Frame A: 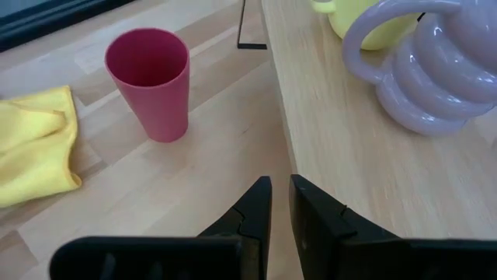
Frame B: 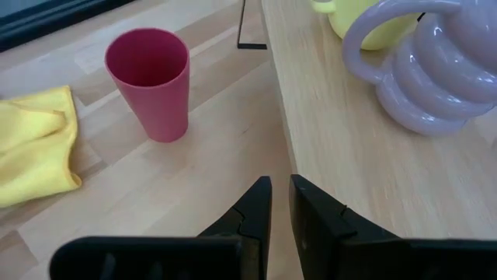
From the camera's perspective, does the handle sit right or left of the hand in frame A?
right
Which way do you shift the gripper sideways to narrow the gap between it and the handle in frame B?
right
